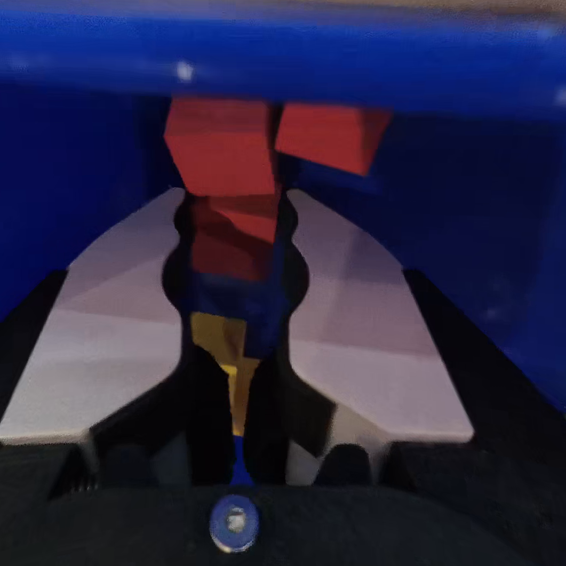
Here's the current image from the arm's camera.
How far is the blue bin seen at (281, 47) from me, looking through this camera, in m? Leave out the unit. 0.033
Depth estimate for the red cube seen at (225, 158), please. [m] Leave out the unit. 0.107
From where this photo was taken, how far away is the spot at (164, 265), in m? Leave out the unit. 0.093
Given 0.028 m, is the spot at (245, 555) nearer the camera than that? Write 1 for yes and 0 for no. 0
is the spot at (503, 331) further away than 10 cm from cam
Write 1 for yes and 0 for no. 1
